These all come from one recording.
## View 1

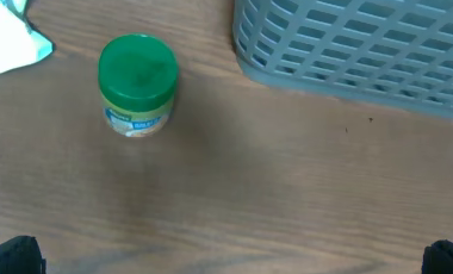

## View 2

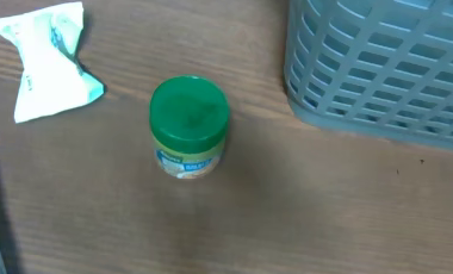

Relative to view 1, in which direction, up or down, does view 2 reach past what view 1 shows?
up
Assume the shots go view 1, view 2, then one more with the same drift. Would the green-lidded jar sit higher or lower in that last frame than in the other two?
lower
